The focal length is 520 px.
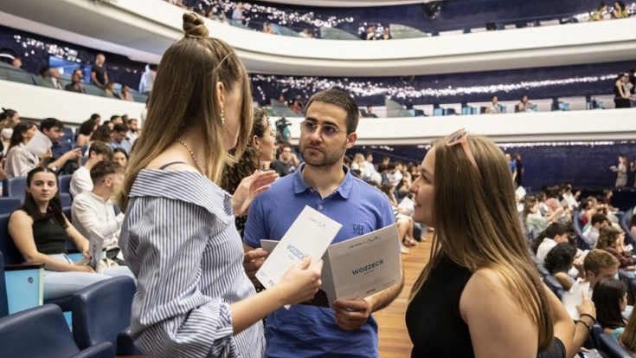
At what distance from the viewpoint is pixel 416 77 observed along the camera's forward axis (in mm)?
18616

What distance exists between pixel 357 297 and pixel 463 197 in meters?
0.53

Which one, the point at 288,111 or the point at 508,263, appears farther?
the point at 288,111

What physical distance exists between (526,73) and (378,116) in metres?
4.99

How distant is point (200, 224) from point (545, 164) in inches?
677

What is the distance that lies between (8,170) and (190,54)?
16.9ft

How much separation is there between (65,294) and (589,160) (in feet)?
53.1

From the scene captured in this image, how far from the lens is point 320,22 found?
19.4 meters

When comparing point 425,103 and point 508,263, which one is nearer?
point 508,263

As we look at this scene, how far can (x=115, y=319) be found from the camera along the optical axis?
220 cm

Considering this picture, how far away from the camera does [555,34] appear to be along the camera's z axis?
14991 millimetres

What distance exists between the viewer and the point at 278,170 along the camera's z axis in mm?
5444

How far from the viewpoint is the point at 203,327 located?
908mm

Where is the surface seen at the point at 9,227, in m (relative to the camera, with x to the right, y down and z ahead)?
(-1.91, 0.30, 3.24)

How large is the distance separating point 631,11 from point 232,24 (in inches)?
446

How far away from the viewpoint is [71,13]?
10.0 meters

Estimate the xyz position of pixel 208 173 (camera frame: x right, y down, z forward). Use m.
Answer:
(-0.23, -0.01, 1.09)

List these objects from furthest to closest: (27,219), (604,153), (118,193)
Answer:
(604,153), (27,219), (118,193)

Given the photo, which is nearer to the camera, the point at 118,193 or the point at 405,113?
the point at 118,193

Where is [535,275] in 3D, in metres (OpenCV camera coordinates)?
(0.49, 0.21, 1.15)

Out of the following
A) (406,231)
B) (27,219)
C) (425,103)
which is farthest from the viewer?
(425,103)

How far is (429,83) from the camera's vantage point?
18344 millimetres

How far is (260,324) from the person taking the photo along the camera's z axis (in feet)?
4.08
